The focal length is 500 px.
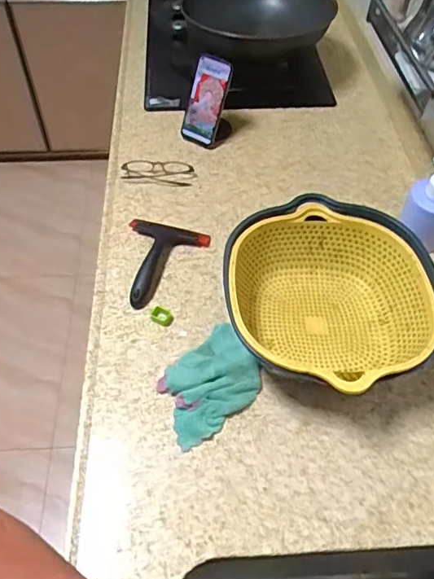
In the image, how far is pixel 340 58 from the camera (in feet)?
3.749

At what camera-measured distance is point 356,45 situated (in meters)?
1.150

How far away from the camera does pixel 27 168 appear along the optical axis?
204.4cm

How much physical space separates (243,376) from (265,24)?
0.859m

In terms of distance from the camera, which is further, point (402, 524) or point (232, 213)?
point (232, 213)

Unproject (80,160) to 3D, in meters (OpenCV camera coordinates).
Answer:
(-0.575, -0.541, 2.068)

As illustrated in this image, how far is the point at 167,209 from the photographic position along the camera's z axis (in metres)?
0.876

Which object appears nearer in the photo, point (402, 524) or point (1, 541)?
point (1, 541)

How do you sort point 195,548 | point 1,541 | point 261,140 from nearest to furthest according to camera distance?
point 1,541 < point 195,548 < point 261,140

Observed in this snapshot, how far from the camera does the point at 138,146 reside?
974 mm

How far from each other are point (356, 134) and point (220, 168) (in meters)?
0.320

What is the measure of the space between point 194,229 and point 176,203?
0.209 ft

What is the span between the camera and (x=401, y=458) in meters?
0.632

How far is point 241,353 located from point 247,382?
0.129ft

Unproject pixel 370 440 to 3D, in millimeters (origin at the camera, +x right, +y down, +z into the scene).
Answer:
(192, 189, 644)

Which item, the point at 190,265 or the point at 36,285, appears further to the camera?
the point at 36,285

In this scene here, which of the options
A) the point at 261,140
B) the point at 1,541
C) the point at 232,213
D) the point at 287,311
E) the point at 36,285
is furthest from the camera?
the point at 36,285

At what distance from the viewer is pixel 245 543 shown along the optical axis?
577mm

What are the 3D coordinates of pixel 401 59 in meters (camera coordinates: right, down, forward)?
(0.285, -0.356, 0.758)

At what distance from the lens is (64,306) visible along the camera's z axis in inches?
66.19

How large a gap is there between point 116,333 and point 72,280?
1.084 meters

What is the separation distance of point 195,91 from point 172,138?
0.109 m

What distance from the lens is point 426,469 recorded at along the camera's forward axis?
62.6 centimetres
